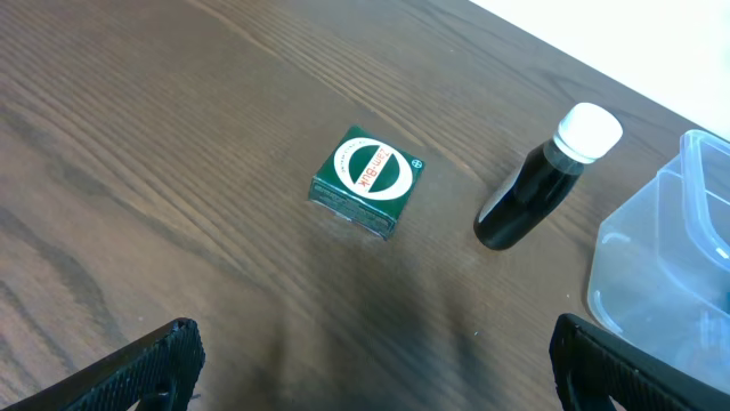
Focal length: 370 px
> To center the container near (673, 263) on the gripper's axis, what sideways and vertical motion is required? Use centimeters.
The sideways and vertical offset from the gripper's axis to the container near (673, 263) is 17.4 centimeters to the right and 4.8 centimeters down.
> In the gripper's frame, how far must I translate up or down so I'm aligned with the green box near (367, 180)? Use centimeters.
The gripper's vertical error to the green box near (367, 180), expressed in its own frame, is 2.2 centimeters down.
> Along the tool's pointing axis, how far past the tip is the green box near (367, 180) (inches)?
About 6.3 inches along the axis.
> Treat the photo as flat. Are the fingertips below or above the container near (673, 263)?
In the photo, the fingertips are below the container near (673, 263).
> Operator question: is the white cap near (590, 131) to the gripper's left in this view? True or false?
false
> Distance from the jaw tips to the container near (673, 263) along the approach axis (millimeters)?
Approx. 102 millimeters.
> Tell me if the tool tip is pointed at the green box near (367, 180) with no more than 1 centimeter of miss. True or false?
false
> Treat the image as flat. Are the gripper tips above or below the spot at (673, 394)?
In the image, the gripper tips are above the spot at (673, 394).
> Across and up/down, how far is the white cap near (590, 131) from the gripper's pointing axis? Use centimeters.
Move the gripper 12.2 centimeters to the right and 2.0 centimeters up.
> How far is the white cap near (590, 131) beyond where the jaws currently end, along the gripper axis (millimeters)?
Approximately 129 millimeters.
